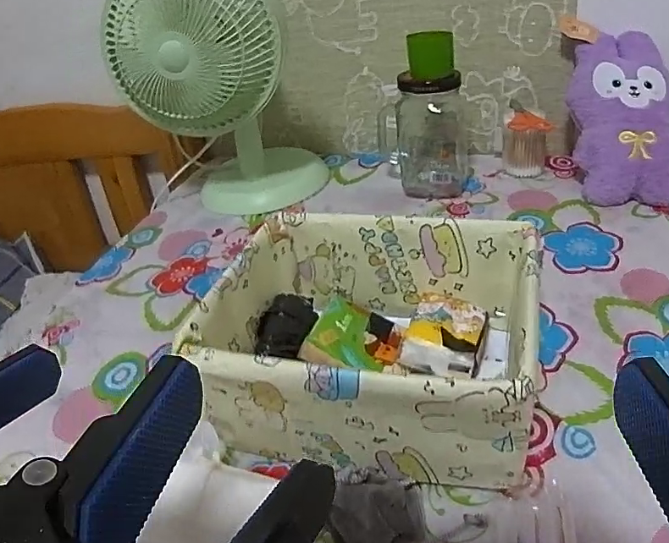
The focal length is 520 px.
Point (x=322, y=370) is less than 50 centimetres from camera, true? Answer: yes
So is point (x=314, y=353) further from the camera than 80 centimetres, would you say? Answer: no
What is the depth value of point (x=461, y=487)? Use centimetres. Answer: 29 centimetres
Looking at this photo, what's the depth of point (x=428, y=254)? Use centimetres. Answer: 37 centimetres
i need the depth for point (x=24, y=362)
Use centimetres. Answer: 15 centimetres
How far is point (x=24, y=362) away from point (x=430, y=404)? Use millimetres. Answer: 177 millimetres
